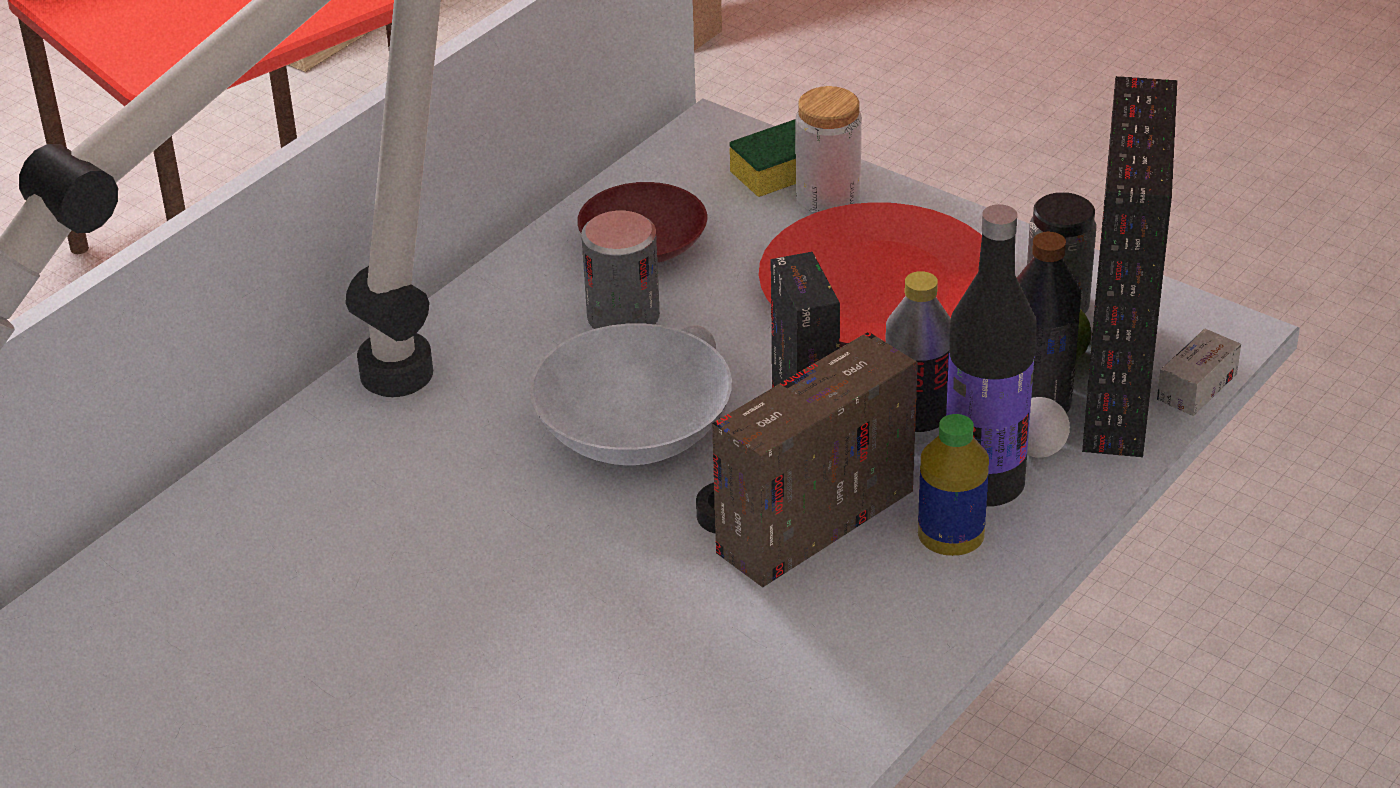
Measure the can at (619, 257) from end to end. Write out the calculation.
True size ≈ 11.2 cm
Endpoints: (617, 211), (624, 323)
Size in the image = √((624 - 617)² + (323 - 211)²) = 112 px
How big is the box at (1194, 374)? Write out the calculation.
True size ≈ 9.1 cm
Endpoints: (1165, 403), (1231, 340)
Size in the image = √((1231 - 1165)² + (403 - 340)²) = 91 px
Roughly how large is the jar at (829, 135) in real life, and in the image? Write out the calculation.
True size ≈ 12.9 cm
Endpoints: (829, 86), (829, 208)
Size in the image = 208 - 86 = 122 px
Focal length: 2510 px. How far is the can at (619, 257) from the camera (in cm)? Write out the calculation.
Distance from the camera = focal length × true size / size in the image = 2510 × 11.2 / 112 = 251.0 cm
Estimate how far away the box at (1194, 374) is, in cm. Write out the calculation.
Distance from the camera = focal length × true size / size in the image = 2510 × 9.1 / 91 = 251.0 cm
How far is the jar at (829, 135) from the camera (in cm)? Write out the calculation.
Distance from the camera = focal length × true size / size in the image = 2510 × 12.9 / 122 = 265.4 cm
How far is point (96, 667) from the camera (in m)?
2.181
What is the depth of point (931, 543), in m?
2.264
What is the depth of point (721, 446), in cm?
218.3
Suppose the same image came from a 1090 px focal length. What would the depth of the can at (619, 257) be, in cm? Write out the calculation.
Distance from the camera = focal length × true size / size in the image = 1090 × 11.2 / 112 = 109.0 cm
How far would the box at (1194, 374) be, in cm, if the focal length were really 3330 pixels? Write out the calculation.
Distance from the camera = focal length × true size / size in the image = 3330 × 9.1 / 91 = 333.0 cm
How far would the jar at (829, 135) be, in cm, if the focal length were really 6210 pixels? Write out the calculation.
Distance from the camera = focal length × true size / size in the image = 6210 × 12.9 / 122 = 656.6 cm
